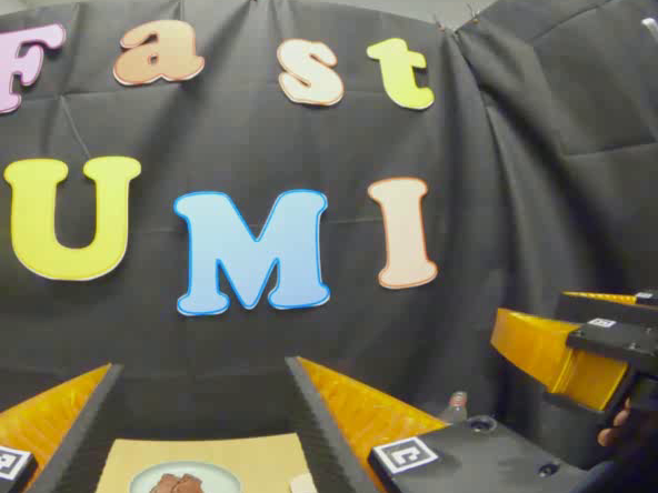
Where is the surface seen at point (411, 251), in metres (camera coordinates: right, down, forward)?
(0.236, 0.019, 0.987)

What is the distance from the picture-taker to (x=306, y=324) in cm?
88.6

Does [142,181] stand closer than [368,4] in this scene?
Yes

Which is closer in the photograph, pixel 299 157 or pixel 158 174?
pixel 158 174

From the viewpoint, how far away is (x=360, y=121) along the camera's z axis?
94.5 cm

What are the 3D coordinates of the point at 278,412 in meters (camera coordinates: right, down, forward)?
(-0.096, 0.510, 0.868)

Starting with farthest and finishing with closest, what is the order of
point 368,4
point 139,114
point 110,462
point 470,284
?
point 368,4 → point 470,284 → point 139,114 → point 110,462

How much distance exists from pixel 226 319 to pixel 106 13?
1071 mm

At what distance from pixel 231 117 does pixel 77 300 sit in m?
0.655

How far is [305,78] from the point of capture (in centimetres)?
89.1

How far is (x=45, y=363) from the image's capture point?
632 millimetres

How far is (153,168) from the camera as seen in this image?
0.758m

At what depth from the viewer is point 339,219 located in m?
0.916

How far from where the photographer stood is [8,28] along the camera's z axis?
1.813ft

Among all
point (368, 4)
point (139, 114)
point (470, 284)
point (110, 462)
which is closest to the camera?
point (110, 462)

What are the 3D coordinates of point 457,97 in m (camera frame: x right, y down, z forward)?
(0.456, -0.504, 1.008)

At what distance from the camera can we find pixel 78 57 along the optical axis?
0.668 metres

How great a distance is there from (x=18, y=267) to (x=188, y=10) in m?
0.975

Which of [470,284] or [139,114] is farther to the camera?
[470,284]

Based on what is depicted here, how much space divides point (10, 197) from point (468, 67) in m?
1.449

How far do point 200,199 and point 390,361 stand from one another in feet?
2.390

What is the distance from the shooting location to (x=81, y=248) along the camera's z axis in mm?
693

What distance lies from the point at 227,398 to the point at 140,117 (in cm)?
85.9
